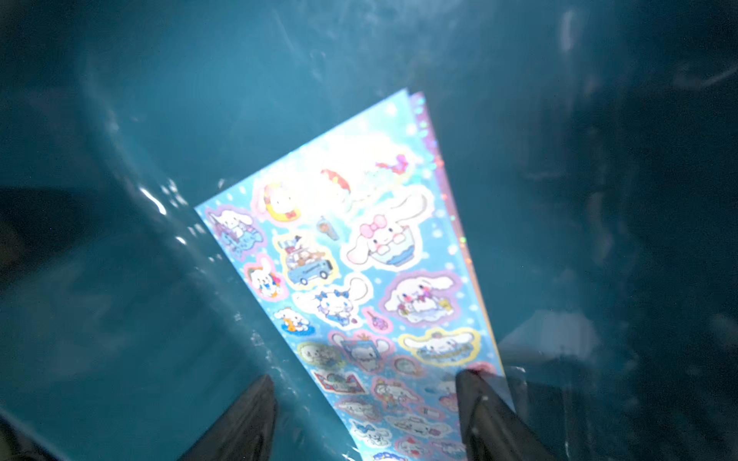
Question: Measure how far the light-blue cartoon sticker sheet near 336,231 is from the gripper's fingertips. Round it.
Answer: 2 in

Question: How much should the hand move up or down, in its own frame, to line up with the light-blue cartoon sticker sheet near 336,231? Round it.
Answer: up: 2 in

